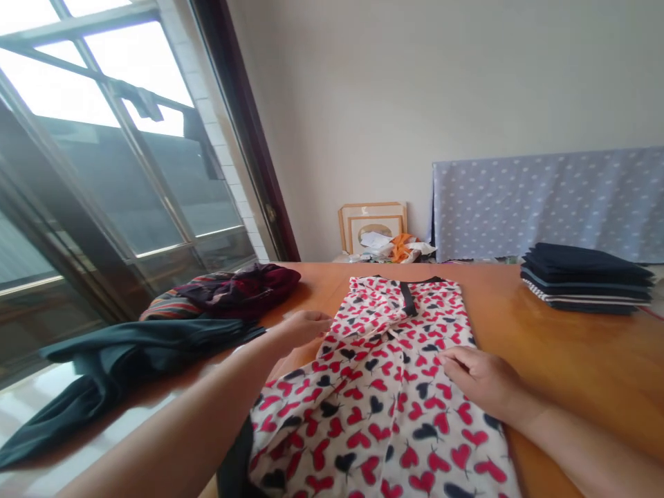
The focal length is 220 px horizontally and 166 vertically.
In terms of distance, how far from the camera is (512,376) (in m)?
0.237

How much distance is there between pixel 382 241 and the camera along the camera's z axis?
4.741 feet

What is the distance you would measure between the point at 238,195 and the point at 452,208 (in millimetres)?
1307

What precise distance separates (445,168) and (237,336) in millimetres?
1247

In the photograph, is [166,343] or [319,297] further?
[319,297]

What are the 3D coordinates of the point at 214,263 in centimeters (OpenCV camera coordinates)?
(-87.9, 14.9, 190.0)

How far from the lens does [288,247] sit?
1.629 m

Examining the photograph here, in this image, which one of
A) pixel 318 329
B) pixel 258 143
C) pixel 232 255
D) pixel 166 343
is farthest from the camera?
pixel 232 255

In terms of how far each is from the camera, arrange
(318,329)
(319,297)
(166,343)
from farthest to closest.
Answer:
(319,297)
(166,343)
(318,329)

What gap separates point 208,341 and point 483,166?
1.404m

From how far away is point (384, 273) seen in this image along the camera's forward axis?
76.6 centimetres

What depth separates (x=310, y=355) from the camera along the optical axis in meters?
0.431

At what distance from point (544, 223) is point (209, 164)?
9.224 ft

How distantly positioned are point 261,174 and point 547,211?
161.3 cm

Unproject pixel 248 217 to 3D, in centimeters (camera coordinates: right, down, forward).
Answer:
(-53.3, -27.7, 160.8)

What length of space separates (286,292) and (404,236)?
96.8cm

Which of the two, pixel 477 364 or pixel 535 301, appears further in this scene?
pixel 535 301

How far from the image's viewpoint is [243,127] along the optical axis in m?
1.247

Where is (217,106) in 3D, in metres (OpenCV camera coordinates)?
(-0.524, -0.896, 1.207)

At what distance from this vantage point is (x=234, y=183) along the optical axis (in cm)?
148.0

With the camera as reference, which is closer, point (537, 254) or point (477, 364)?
point (477, 364)

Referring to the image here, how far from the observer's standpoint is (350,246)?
1675 mm

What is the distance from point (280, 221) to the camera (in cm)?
151.6
